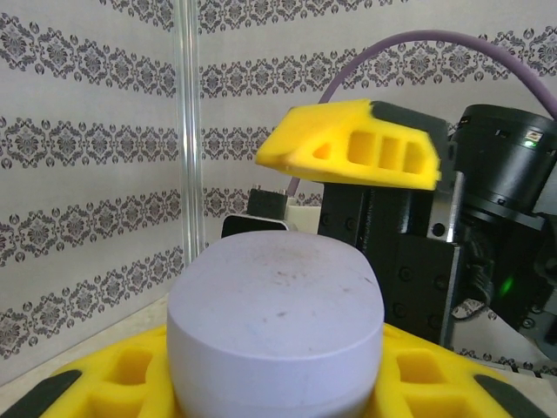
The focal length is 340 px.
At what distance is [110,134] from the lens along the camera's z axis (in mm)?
614

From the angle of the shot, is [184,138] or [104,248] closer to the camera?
[104,248]

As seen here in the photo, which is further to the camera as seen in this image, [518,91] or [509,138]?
[518,91]

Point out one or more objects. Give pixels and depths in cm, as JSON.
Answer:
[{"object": "case", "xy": [277, 313], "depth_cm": 5.9}]

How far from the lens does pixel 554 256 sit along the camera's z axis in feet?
0.632

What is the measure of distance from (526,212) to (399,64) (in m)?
0.476

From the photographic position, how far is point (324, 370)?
5.3 cm

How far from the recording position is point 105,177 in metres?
0.613

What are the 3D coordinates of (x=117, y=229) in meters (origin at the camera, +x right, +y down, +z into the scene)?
(-0.293, 0.033, 0.645)

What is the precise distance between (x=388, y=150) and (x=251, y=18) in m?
0.691

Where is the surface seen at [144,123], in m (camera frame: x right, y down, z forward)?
(-0.258, -0.177, 0.683)

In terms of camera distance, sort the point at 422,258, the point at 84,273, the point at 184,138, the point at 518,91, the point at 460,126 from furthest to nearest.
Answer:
1. the point at 184,138
2. the point at 84,273
3. the point at 518,91
4. the point at 460,126
5. the point at 422,258

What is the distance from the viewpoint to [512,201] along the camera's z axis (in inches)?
7.55

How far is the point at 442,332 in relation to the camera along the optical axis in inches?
5.28

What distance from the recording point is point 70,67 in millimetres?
539

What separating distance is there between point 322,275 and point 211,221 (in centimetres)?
75.8

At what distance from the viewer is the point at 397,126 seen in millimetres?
110

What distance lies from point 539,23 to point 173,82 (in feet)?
2.161
